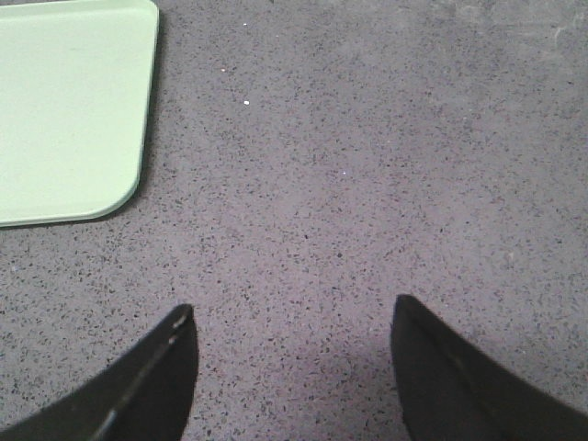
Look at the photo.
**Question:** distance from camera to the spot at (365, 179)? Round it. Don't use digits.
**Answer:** thirty-four centimetres

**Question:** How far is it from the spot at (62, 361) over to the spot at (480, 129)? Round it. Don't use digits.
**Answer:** thirty-four centimetres

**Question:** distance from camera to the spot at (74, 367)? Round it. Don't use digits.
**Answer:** twenty-seven centimetres

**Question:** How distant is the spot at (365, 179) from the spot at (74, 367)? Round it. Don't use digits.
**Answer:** twenty-three centimetres

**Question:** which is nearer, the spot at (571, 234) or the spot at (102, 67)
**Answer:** the spot at (571, 234)

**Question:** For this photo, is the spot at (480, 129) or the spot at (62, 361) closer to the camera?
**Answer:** the spot at (62, 361)

